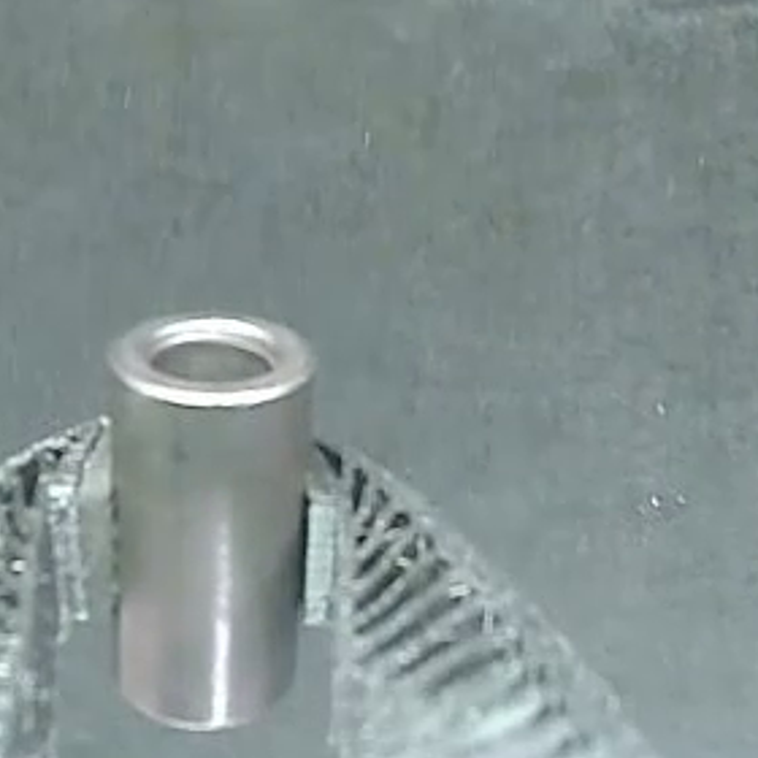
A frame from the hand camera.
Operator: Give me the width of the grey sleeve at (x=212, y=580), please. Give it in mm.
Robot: About 18 mm, judging by the image.
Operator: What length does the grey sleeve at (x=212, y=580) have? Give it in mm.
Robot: Somewhere around 41 mm.
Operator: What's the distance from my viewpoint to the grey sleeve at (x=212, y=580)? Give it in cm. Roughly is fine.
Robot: Depth: 12 cm.
